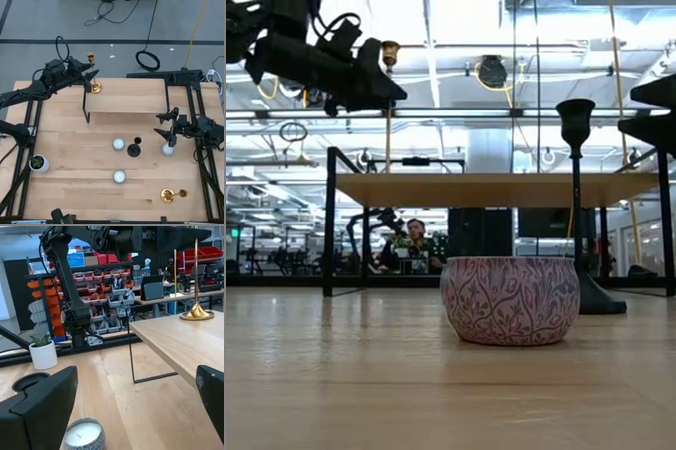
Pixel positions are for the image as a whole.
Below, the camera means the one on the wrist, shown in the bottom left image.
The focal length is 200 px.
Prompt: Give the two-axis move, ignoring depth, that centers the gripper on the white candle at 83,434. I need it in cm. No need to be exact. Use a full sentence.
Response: The planar move that aligns the end effector with the white candle at 83,434 is 6 centimetres to the left and 18 centimetres down.

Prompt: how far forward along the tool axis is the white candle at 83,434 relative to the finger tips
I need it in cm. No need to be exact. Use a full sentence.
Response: Along the gripper's pointing direction, the white candle at 83,434 lies ahead of the fingertips by 13 centimetres.

